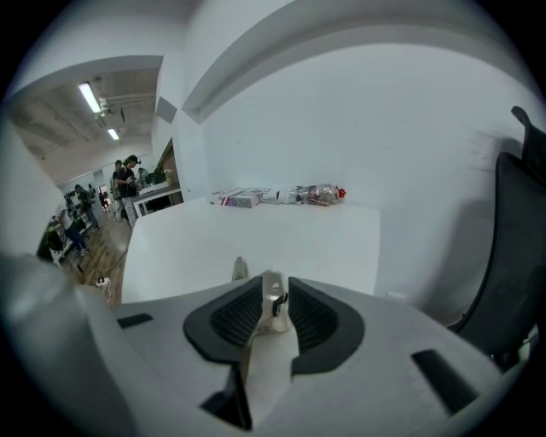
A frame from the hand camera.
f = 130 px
Depth check: which is nearer the camera, the surface at [225, 127] or the surface at [286, 205]? the surface at [286, 205]
By how much does the camera's distance to the surface at [160, 177] exceed its distance to the surface at [278, 170]? Answer in metres. 1.750 metres
What depth would a depth sensor at the camera report for the surface at [310, 108]? Answer in metres. 0.376 metres
Could you estimate how far the surface at [234, 178] is from the camera? Answer in metres. 0.835 metres
I'd like to know the distance between the surface at [234, 178] and the surface at [178, 265]. Answer in metres. 0.729 metres
